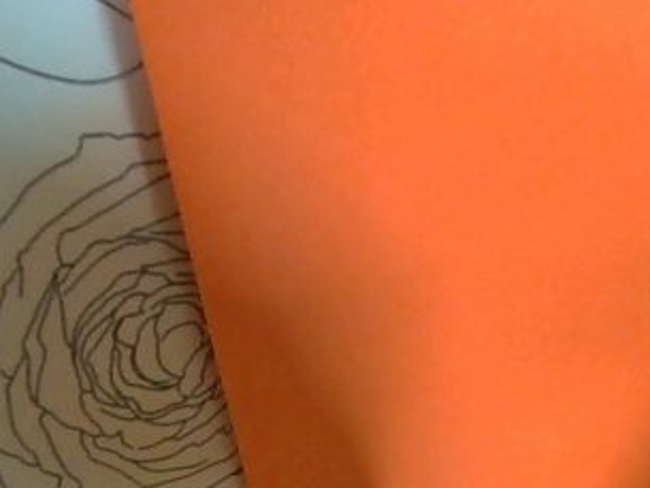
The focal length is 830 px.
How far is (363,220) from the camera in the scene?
79 mm

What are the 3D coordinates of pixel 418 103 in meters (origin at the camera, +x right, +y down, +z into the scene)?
(0.009, -0.013, 0.078)

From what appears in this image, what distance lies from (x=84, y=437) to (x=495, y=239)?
46 mm

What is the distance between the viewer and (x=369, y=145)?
3.03 inches

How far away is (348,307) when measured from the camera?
0.265 feet

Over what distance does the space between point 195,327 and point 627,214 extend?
0.053 metres

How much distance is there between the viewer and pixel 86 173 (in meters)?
0.067

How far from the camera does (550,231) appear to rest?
9.1 cm

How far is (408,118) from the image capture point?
0.078 meters

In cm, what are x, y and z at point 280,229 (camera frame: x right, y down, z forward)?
(-0.4, -0.1, 7.5)

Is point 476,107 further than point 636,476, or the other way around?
point 636,476

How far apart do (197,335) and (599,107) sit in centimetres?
5.0

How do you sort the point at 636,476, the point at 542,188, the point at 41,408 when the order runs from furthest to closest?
the point at 636,476 → the point at 542,188 → the point at 41,408

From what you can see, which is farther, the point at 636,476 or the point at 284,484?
the point at 636,476

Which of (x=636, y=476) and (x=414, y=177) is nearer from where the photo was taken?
(x=414, y=177)

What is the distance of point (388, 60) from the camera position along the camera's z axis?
7.6cm

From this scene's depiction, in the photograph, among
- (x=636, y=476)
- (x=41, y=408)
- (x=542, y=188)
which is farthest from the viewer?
(x=636, y=476)

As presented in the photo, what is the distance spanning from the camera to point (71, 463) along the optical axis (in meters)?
0.071

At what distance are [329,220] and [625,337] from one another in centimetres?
4.7

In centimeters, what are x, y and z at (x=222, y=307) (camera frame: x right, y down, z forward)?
(-0.9, 0.6, 7.5)

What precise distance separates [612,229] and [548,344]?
0.015 m

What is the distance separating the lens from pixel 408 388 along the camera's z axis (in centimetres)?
8.7
